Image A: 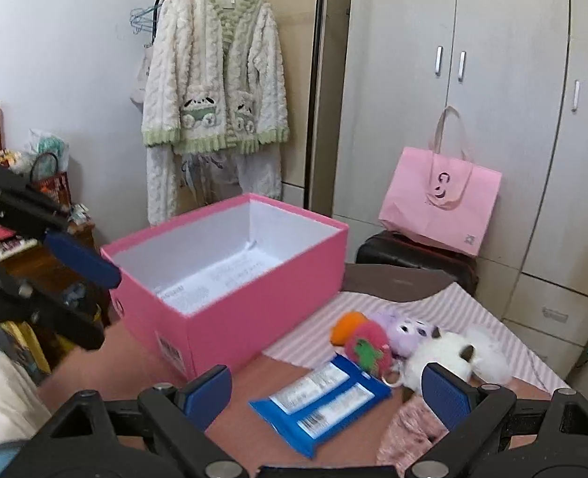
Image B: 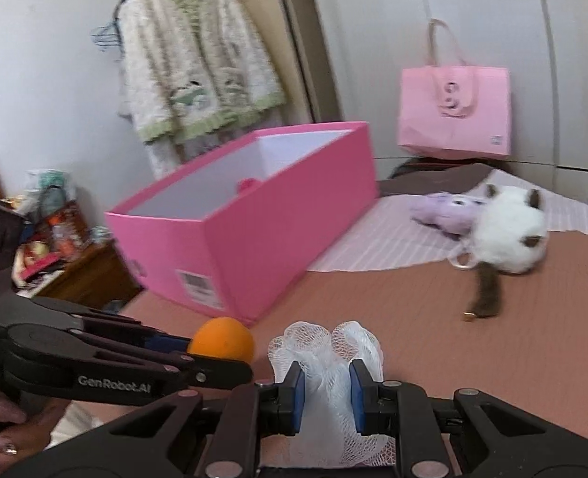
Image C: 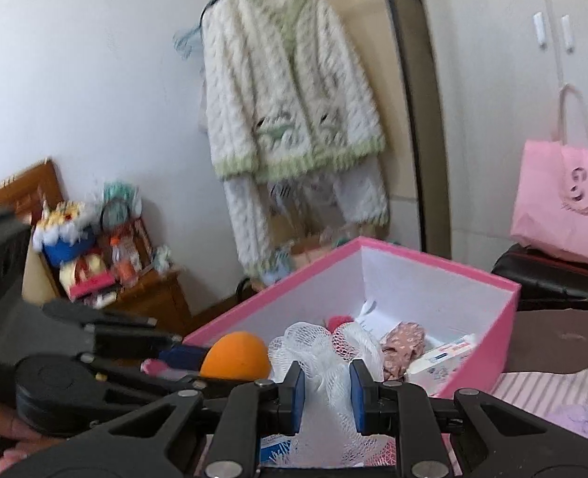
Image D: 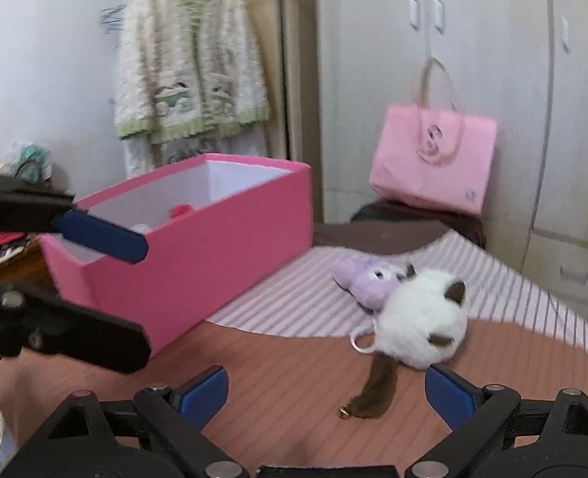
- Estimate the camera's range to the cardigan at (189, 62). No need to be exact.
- The distance from the camera to the cardigan at (189, 62) is 103 cm.
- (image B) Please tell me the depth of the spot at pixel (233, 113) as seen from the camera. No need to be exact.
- As far as I can tell, the spot at pixel (233, 113) is 118 cm from the camera.
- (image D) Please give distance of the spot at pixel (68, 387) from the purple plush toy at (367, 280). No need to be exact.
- The purple plush toy at (367, 280) lies at a distance from the spot at pixel (68, 387) of about 30 cm.
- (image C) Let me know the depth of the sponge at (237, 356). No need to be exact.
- The estimated depth of the sponge at (237, 356) from the camera is 21 cm.
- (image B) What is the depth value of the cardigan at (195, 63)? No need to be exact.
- From where the picture was taken, the cardigan at (195, 63) is about 105 cm away.
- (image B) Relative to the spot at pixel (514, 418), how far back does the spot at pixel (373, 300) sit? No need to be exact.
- Compared with the spot at pixel (514, 418), the spot at pixel (373, 300) is farther from the lens by 23 cm.
